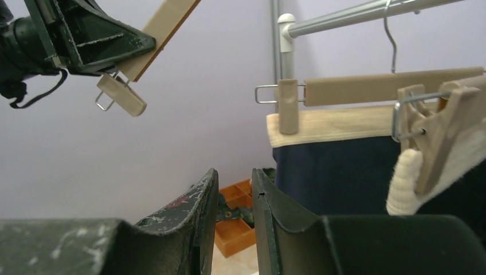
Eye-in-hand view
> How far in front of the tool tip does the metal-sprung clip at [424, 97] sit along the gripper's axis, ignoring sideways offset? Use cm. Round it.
around 1 cm
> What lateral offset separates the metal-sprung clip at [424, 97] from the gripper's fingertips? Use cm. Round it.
right by 9 cm
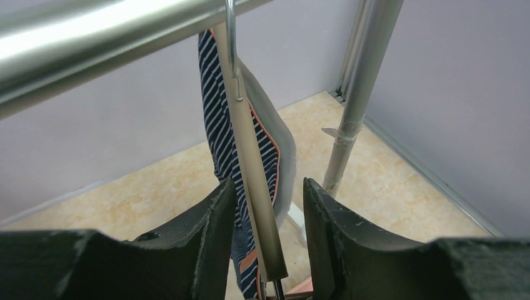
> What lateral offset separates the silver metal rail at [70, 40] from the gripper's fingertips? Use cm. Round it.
left by 5 cm
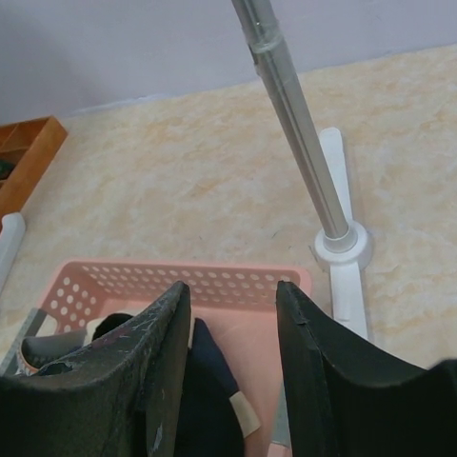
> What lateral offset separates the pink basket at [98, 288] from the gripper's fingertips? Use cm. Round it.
left by 17 cm
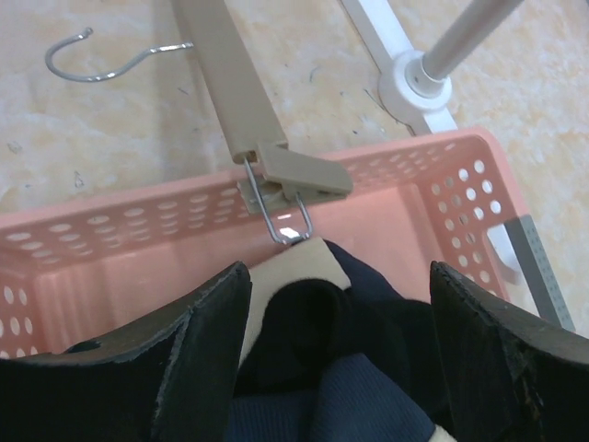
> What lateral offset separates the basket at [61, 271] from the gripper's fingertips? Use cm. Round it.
left by 16 cm
